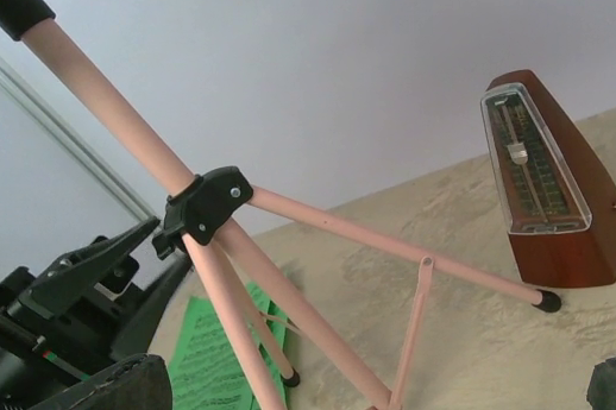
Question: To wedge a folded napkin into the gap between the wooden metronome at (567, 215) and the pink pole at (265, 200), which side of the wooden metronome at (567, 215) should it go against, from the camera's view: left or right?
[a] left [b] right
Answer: a

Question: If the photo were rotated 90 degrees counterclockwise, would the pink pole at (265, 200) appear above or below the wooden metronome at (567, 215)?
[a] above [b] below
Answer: b

